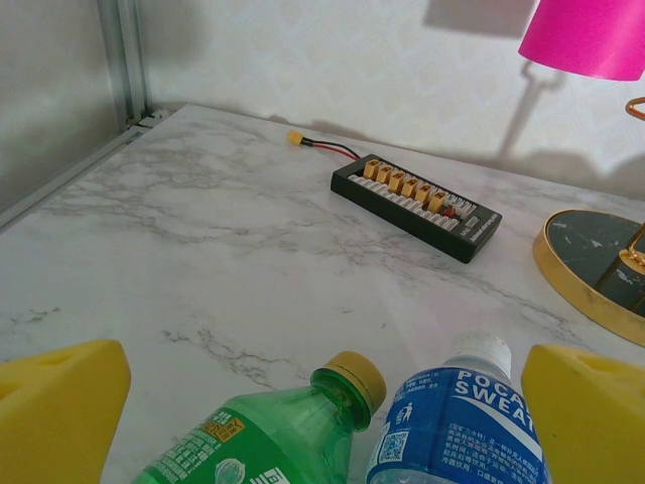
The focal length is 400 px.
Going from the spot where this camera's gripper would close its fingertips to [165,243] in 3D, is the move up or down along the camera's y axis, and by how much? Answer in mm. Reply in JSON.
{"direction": "up", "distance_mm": 27}

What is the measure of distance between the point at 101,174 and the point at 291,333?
9.04 inches

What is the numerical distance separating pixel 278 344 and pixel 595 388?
0.176 meters

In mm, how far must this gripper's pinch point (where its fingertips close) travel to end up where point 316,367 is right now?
132

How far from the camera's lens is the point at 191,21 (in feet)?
1.434

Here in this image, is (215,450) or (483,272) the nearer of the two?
(215,450)

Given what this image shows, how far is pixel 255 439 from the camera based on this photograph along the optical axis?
0.414 ft

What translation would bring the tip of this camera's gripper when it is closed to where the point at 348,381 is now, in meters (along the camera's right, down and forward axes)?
(0.010, 0.030, 0.071)

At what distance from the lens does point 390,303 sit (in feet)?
0.879

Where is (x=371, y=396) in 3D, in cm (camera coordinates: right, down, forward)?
(2.1, 6.6, 16.7)

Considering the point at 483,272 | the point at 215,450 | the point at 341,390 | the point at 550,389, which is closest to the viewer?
the point at 550,389

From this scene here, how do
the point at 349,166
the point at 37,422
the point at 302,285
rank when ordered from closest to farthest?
the point at 37,422, the point at 302,285, the point at 349,166

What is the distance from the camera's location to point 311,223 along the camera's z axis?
12.87 inches

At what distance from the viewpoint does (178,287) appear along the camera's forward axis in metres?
0.252

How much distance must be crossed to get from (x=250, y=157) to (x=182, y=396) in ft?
0.855

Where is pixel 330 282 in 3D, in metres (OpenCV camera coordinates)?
(0.006, 0.030, 0.275)

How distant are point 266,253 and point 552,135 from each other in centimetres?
36.2

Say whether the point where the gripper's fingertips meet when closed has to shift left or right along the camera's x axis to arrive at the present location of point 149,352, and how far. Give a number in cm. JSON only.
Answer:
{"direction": "left", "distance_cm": 9.4}

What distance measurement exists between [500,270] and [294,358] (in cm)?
18.6

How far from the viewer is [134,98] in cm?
48.1

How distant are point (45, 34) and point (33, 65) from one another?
0.103 ft

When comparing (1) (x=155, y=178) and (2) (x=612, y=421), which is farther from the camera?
(1) (x=155, y=178)

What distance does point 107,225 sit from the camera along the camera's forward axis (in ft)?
0.945

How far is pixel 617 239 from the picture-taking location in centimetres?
33.7

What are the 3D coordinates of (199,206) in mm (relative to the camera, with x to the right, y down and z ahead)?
(-100, -28, 324)

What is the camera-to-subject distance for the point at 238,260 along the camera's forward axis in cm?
27.9

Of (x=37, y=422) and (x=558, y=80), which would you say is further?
(x=558, y=80)
